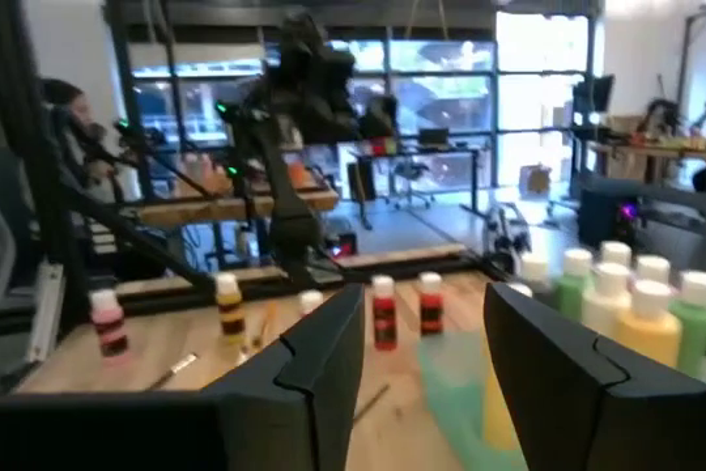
Question: How far the fingers are from the yellow bottle near (647, 327)? Answer in inches. Digits only.
Answer: 12

Question: How far into the scene is the white cap near (700, 283), counting from the camera? Answer in inches. Digits only.
Answer: 14

Question: The white cap near (700, 283) sideways from the fingers: how far? Answer in inches.
Answer: right 10

